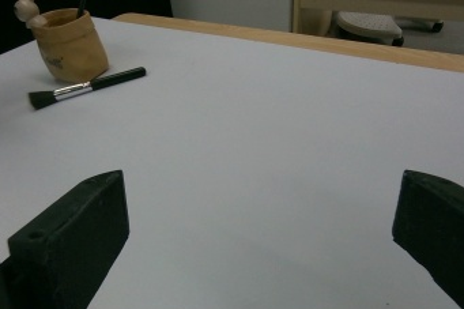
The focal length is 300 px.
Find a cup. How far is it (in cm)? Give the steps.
Position in the image: (71, 46)
Edge pixels: (43, 57), (96, 33)
Size in the image = √((96 - 43)² + (57 - 33)²) = 58 px
Actual size ≈ 7.4 cm
Distance from the camera = focal length × actual size / size in the image = 300 × 7.4 / 58 = 38.3 cm
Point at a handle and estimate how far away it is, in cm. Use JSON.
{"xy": [136, 72], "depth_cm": 39.5}
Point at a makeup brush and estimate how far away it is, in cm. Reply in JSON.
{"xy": [44, 98], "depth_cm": 36.3}
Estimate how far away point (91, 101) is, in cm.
36.7
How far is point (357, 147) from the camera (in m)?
0.263
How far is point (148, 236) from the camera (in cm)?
21.8
